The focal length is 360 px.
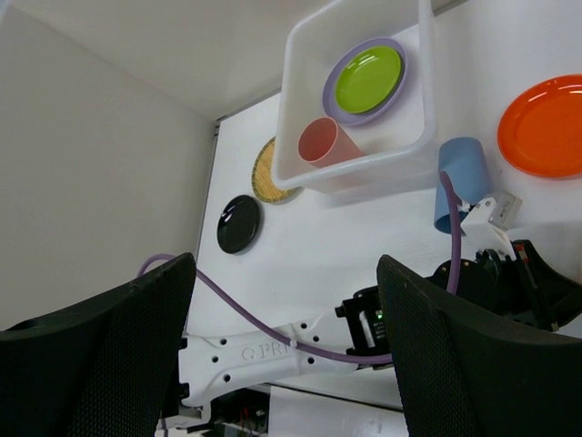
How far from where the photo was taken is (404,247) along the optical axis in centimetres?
59.4

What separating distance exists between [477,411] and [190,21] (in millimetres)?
898

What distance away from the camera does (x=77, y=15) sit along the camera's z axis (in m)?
0.783

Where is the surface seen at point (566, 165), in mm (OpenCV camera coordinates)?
(355, -67, 469)

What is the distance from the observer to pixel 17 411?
6.0cm

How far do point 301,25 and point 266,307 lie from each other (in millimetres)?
604

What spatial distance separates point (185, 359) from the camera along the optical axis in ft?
1.156

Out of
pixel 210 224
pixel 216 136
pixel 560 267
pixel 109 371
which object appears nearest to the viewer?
pixel 109 371

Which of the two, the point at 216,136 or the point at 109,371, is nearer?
the point at 109,371

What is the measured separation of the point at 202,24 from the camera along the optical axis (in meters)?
0.787

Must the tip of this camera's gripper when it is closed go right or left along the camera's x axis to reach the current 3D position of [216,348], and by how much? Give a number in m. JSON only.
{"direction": "left", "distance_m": 0.077}

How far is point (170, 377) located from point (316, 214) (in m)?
0.625

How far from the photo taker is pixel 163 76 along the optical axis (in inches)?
37.79

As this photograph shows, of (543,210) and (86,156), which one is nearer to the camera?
(543,210)

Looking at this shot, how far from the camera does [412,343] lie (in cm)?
10.2

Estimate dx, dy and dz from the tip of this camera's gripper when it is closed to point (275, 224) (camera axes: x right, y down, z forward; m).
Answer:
(-0.046, 0.000, 0.662)

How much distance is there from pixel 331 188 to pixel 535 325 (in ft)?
1.364

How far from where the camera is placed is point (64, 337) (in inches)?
2.68

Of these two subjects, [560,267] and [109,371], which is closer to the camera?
[109,371]

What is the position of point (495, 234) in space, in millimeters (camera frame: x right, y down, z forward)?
(211, 20, 382)

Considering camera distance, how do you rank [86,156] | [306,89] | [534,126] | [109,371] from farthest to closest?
1. [86,156]
2. [306,89]
3. [534,126]
4. [109,371]

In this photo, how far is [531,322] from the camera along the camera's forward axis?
14.64 inches

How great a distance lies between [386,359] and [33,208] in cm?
78.2

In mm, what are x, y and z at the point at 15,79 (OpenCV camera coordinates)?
(-613, -294, 763)

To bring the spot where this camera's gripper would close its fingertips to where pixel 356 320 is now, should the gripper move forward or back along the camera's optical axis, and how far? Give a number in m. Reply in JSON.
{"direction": "forward", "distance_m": 0.227}

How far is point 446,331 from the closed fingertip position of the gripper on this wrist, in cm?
8.1

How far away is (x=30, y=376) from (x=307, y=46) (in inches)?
32.46
